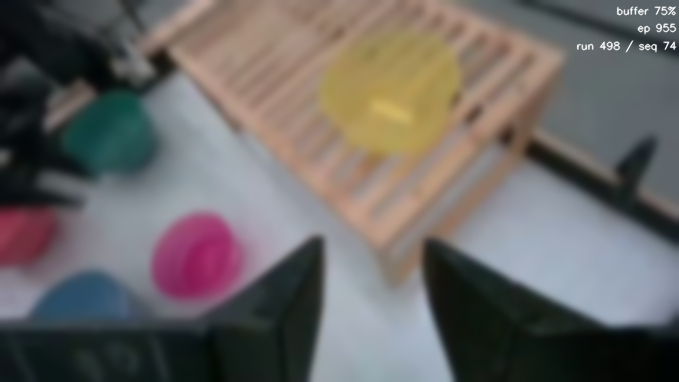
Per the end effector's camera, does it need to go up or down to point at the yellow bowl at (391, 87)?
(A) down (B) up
B
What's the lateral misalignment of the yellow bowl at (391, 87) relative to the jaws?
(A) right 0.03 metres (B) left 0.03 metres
A
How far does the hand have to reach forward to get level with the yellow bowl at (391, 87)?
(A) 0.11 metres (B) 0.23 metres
B
